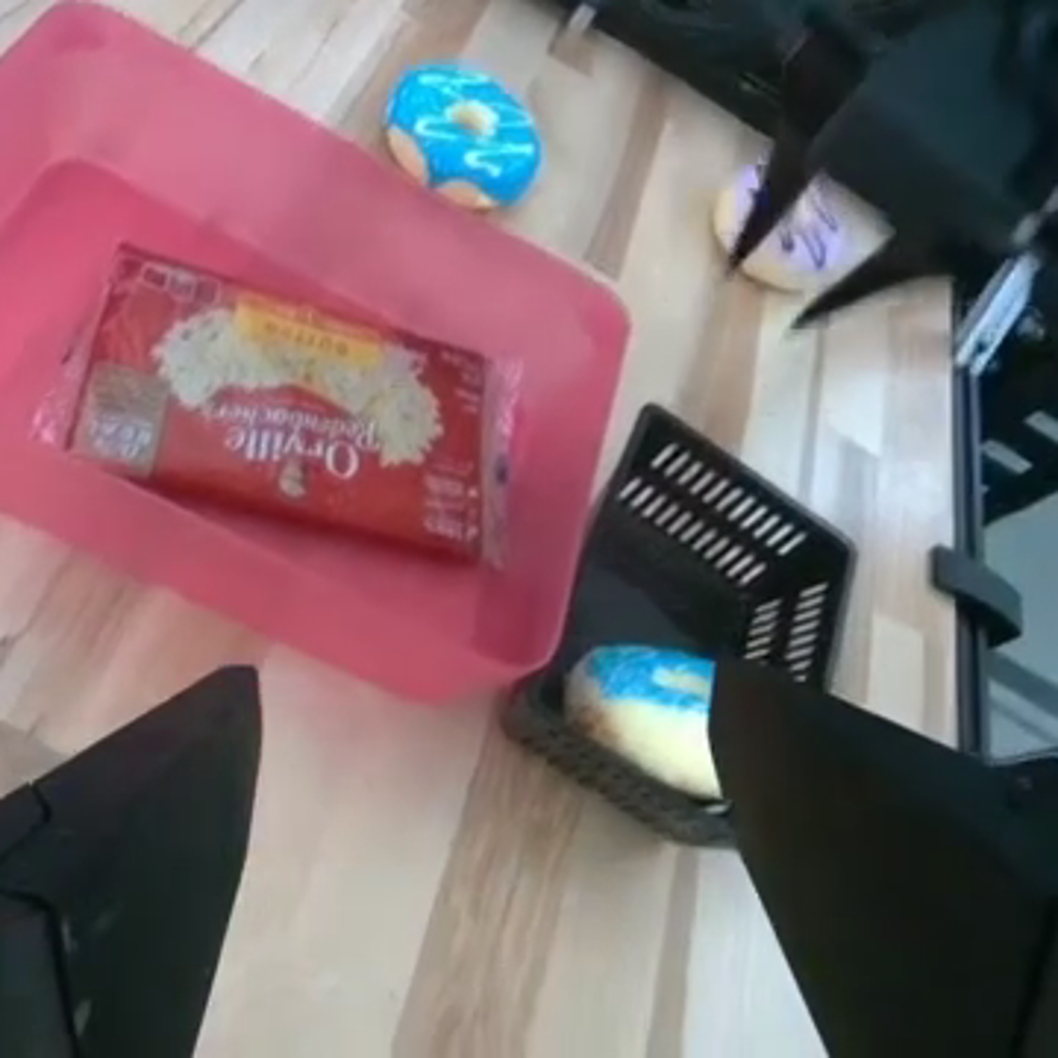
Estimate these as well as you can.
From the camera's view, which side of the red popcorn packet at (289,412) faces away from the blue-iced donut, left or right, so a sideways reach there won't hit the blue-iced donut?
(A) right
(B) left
(B)
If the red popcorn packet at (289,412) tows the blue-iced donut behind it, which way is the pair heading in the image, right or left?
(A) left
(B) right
(A)
